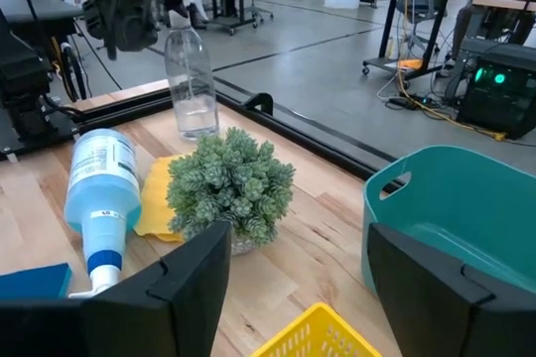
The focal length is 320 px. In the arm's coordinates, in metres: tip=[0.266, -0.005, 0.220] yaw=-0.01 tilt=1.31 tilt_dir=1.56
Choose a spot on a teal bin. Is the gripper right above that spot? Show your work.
Teal bin: pixel (502, 219)
Spot straight below the gripper: below the image
Offset right in the image ≈ 0.261 m
Offset up in the image ≈ 0.201 m
Image right, in the arm's axes = (cos(yaw), sin(yaw)) = (cos(-0.01), sin(-0.01)) = (1.000, -0.010)
Image up, in the arm's axes = (-sin(yaw), cos(yaw)) = (0.010, 1.000)
Move = offset right * image right + offset up * image up = 0.261 * (1.000, -0.010) + 0.201 * (0.010, 1.000) = (0.263, 0.198) m
Goal = tip + move = (0.266, -0.005) + (0.263, 0.198) = (0.529, 0.193) m
Distance to move = sqrt(0.263^2 + 0.198^2) = 0.329 m
Lined up (within 0.02 m)? 0.329 >= 0.02, so no
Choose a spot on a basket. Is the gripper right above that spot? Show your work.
Basket: pixel (320, 335)
Spot straight below the gripper: below the image
Offset right in the image ≈ 0.033 m
Offset up in the image ≈ 0.079 m
Image right, in the arm's axes = (cos(yaw), sin(yaw)) = (cos(-0.01), sin(-0.01)) = (1.000, -0.010)
Image up, in the arm's axes = (-sin(yaw), cos(yaw)) = (0.010, 1.000)
Move = offset right * image right + offset up * image up = 0.033 * (1.000, -0.010) + 0.079 * (0.010, 1.000) = (0.034, 0.079) m
Goal = tip + move = (0.266, -0.005) + (0.034, 0.079) = (0.300, 0.074) m
Distance to move = sqrt(0.034^2 + 0.079^2) = 0.086 m
Lined up (within 0.02 m)? 0.086 >= 0.02, so no
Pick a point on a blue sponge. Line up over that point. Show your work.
Blue sponge: pixel (39, 283)
Spot straight below the gripper: below the image
Offset right in the image ≈ -0.266 m
Offset up in the image ≈ 0.142 m
Image right, in the arm's axes = (cos(yaw), sin(yaw)) = (cos(-0.01), sin(-0.01)) = (1.000, -0.010)
Image up, in the arm's axes = (-sin(yaw), cos(yaw)) = (0.010, 1.000)
Move = offset right * image right + offset up * image up = -0.266 * (1.000, -0.010) + 0.142 * (0.010, 1.000) = (-0.265, 0.145) m
Goal = tip + move = (0.266, -0.005) + (-0.265, 0.145) = (0.001, 0.140) m
Distance to move = sqrt((-0.265)^2 + 0.145^2) = 0.302 m
Lined up before the move (within 0.02 m)? 0.302 >= 0.02, so no
